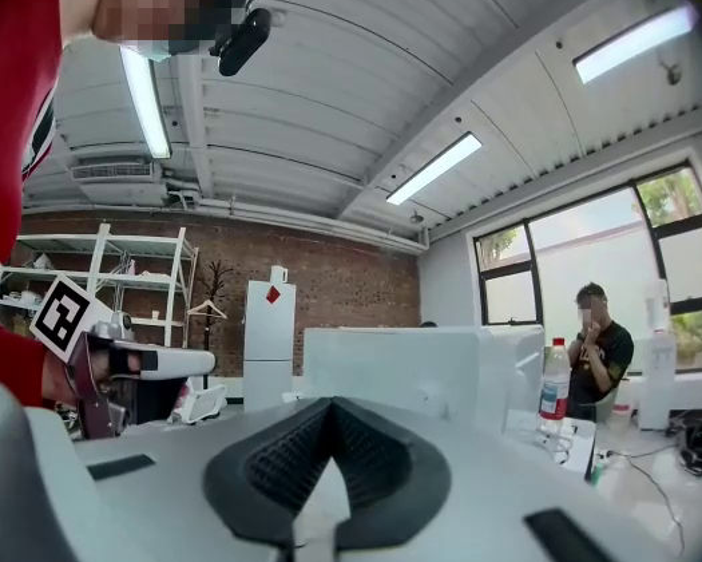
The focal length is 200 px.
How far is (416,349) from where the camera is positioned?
7.87 inches

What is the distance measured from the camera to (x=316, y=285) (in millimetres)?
2873

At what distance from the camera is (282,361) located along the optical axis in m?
1.890

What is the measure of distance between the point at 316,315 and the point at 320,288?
0.395 meters

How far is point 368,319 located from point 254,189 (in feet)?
8.286

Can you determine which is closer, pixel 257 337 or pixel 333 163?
pixel 257 337

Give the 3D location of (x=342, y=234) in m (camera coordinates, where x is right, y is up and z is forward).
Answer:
(-0.118, 0.710, 3.074)

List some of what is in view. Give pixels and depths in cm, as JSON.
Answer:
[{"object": "white box", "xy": [412, 368], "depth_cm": 19.7}]

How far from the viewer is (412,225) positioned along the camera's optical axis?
3.508 meters

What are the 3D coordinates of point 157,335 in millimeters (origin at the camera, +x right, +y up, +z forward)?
(-2339, -611, 1761)

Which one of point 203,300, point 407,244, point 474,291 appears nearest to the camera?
point 203,300

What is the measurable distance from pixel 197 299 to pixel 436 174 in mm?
3021

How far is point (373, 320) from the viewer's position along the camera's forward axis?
319.5cm

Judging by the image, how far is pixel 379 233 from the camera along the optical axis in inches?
120.97

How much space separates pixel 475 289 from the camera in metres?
2.926

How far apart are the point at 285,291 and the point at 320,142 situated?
158.7 centimetres

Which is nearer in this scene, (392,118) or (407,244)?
(392,118)

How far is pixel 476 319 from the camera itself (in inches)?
110.57
